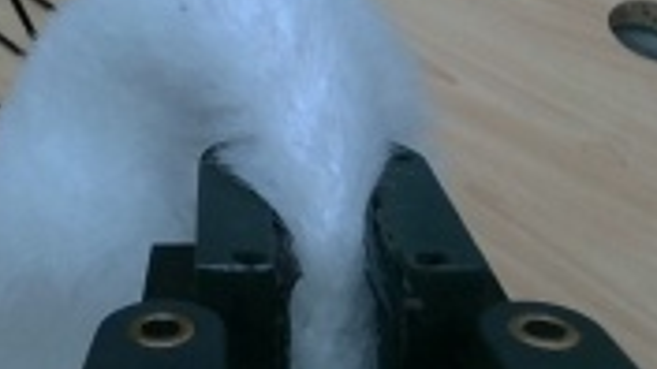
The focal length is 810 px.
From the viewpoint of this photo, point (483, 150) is 37.1 cm away.
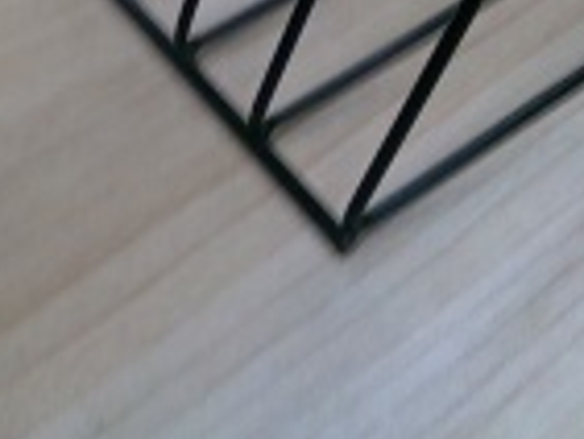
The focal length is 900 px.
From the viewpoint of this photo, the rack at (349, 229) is 19.0 cm away.
